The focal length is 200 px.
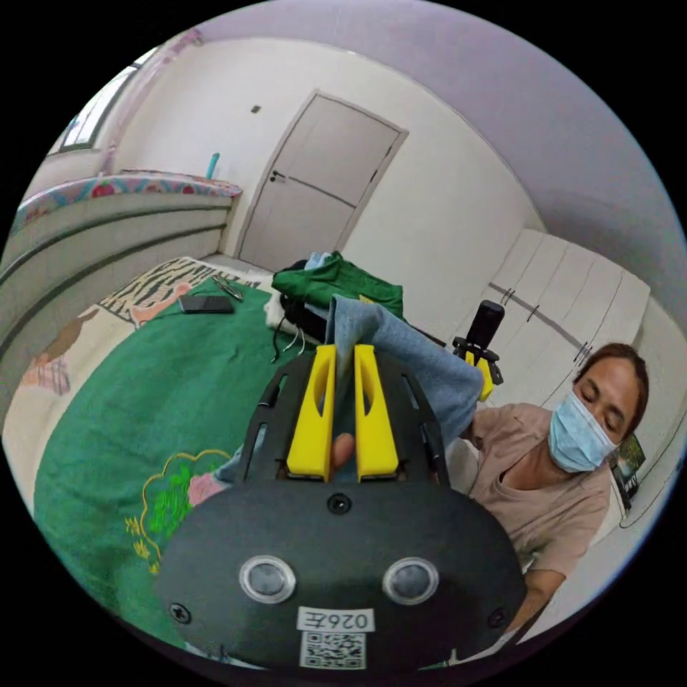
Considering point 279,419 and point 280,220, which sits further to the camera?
point 280,220

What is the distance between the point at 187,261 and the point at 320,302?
90.3 cm

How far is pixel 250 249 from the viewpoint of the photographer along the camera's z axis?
2.388 m

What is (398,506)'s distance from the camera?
0.045m

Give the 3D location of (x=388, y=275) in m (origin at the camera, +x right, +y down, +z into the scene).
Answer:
(0.610, -1.143, 2.888)

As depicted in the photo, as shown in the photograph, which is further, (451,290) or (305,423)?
(451,290)

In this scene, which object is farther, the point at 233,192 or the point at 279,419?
the point at 233,192

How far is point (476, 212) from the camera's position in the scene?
231.5 centimetres

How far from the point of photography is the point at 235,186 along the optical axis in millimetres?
1824

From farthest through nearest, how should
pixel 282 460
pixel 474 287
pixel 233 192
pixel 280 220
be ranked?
pixel 474 287, pixel 280 220, pixel 233 192, pixel 282 460

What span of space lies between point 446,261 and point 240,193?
3.163 meters

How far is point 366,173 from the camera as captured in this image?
2061mm

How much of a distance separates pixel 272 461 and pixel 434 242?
3360 millimetres

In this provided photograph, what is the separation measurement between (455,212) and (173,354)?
11.601 feet

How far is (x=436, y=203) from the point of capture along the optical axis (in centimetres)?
229.2

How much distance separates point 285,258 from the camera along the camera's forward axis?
101.50 inches

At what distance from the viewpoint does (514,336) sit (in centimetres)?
235.2

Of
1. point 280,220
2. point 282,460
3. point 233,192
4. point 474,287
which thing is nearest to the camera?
point 282,460

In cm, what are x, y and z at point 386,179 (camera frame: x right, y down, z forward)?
(51.5, -230.1, 211.0)

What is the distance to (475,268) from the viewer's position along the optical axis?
2.892 m

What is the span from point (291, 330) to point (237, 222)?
243.7cm

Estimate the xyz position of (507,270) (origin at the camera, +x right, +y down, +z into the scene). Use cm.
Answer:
(277.0, -138.2, 266.8)

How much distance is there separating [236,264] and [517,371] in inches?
158.75
